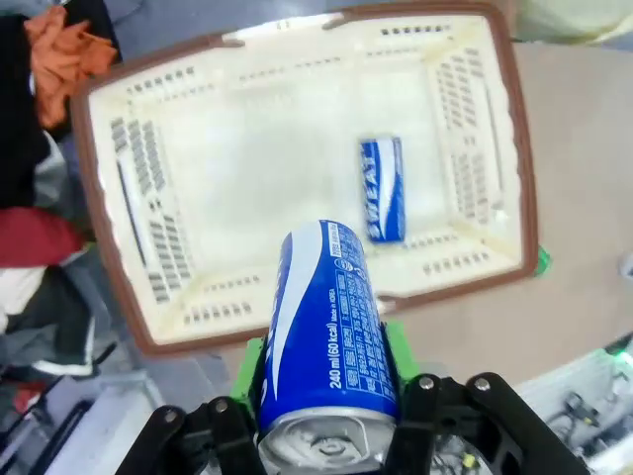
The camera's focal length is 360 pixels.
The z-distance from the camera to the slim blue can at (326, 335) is 122 mm.
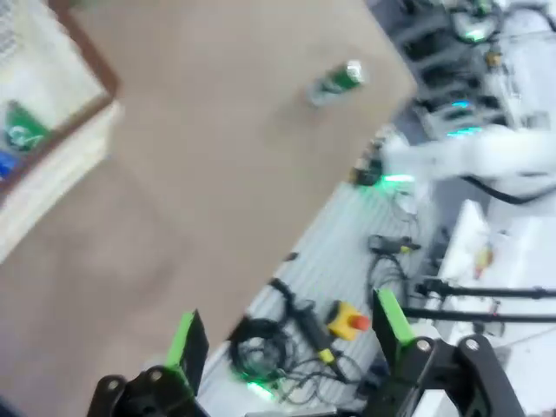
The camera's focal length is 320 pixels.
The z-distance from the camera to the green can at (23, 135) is 320 mm.
